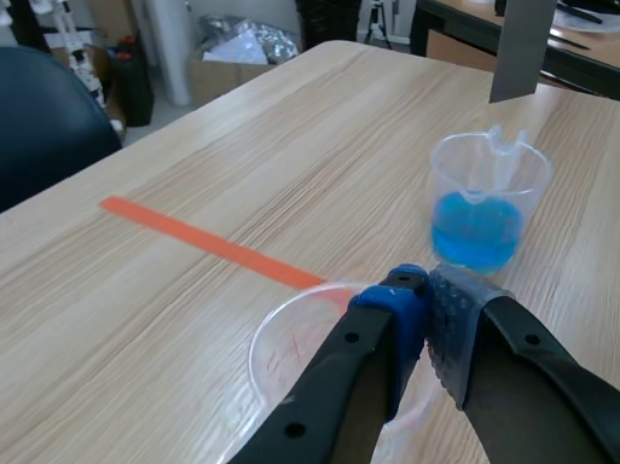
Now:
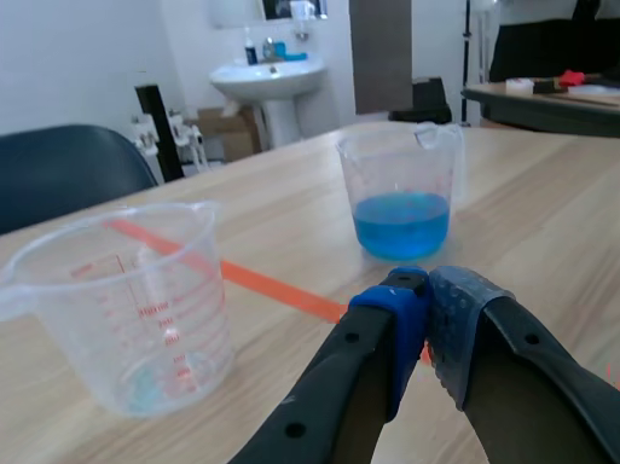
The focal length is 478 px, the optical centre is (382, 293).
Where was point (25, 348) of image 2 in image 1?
[159, 404]
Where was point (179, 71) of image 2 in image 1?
out of view
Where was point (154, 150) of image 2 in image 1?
[5, 19]
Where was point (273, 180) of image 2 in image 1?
[279, 137]
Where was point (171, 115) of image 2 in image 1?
out of view
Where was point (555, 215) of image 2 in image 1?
[587, 208]
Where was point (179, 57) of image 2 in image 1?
out of view
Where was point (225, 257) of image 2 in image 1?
[300, 263]
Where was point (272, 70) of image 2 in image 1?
out of view
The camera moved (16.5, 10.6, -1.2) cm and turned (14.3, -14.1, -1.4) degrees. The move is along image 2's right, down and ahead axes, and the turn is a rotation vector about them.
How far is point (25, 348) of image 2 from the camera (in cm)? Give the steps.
In image 1: (159, 404)
Lens distortion: small
With the camera's turn undone = (159, 404) rotated by (-14.3, 14.1, 1.4) degrees = (273, 521)
Shift in x = 273 − 25 = 248 px
Pixels from centre = 273 − 382 = -109 px
Depth = (focal length × move right − pixels from centre × move ahead) ÷ shift = (478 × 16.5 − (-109) × (-1.2)) ÷ 248 = (7887 − 130.8) ÷ 248 = 7756.2 ÷ 248 = 31.3 cm
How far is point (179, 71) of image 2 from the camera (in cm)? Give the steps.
In image 1: out of view, so can't triangulate
Depth ≈ 220.6 cm
